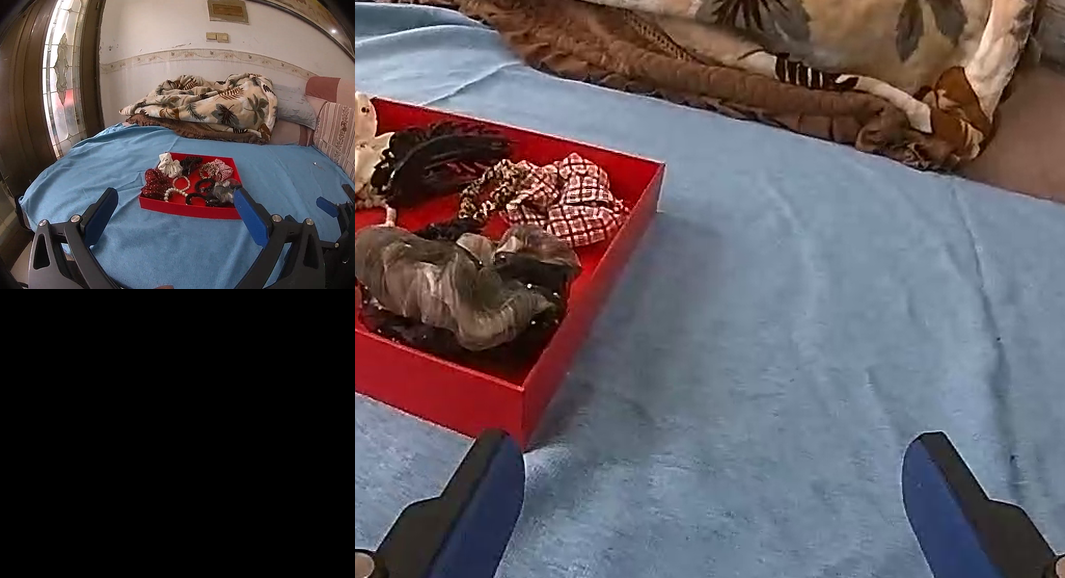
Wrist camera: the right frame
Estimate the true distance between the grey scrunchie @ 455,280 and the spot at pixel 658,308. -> 13.9 centimeters
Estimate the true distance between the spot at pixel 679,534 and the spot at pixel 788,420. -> 8.8 centimeters
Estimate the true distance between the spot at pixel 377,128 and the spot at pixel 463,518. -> 43.5 centimeters
